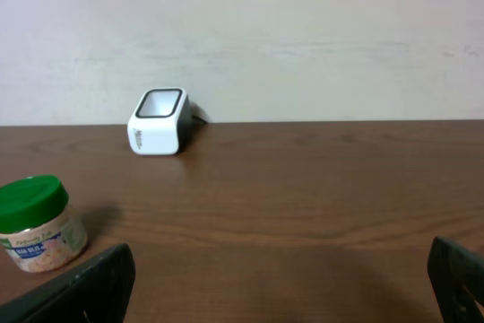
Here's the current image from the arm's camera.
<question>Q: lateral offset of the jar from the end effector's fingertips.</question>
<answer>I need to move sideways to line up with the jar, and the move is 23.0 centimeters left.</answer>
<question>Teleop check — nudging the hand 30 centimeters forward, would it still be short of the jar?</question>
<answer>No</answer>
